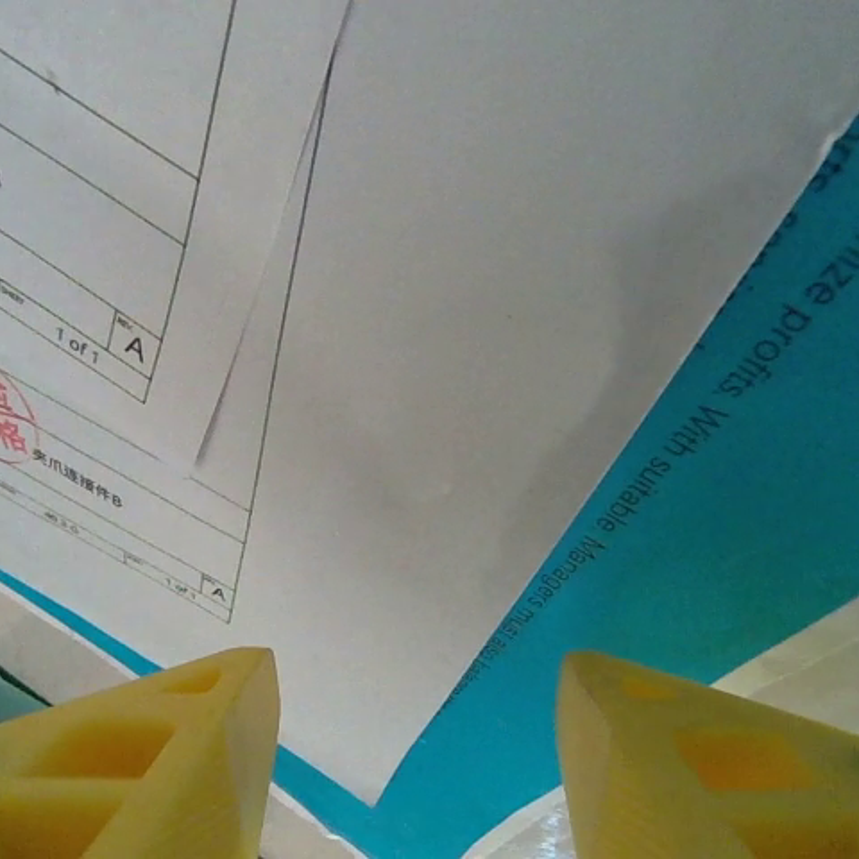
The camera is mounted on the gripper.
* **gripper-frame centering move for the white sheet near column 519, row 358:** Right: 1.3 cm and up: 3.9 cm.
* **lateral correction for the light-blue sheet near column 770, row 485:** Right.
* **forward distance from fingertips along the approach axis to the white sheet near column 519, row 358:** 1.7 cm.
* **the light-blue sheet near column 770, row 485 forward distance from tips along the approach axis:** 0.7 cm.
